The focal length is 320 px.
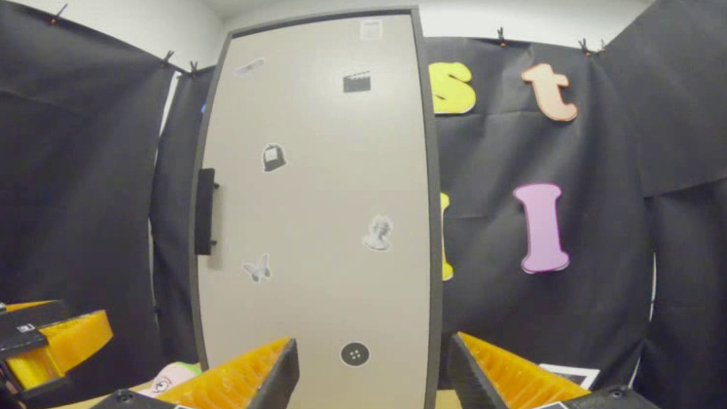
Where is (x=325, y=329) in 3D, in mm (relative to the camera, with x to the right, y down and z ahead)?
(-54, 201, 409)

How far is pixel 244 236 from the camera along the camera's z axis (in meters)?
0.447

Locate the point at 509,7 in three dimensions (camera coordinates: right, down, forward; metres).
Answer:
(0.689, -1.084, 1.092)

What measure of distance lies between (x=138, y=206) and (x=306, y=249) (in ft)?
3.751

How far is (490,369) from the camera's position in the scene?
0.109 m

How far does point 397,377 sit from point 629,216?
92.0 cm

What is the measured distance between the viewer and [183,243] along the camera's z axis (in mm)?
1104

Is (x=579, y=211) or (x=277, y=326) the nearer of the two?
(x=277, y=326)

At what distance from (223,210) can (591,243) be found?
98.3 centimetres

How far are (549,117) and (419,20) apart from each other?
2.256 ft

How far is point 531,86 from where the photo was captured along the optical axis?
94.8cm

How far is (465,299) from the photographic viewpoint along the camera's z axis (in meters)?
0.844

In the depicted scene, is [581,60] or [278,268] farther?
[581,60]

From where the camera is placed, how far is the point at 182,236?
1.112 meters

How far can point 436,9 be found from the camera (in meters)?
1.185

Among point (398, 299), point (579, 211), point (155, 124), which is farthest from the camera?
point (155, 124)

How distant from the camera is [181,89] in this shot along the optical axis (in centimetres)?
127.5

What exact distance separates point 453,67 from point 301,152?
0.872 meters

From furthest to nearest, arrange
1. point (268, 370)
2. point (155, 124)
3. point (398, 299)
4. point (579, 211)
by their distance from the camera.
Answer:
point (155, 124)
point (579, 211)
point (398, 299)
point (268, 370)

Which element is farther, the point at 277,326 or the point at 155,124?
the point at 155,124

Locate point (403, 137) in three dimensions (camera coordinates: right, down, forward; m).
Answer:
(0.056, -0.107, 0.430)

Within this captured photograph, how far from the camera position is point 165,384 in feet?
1.784

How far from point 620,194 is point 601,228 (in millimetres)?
154
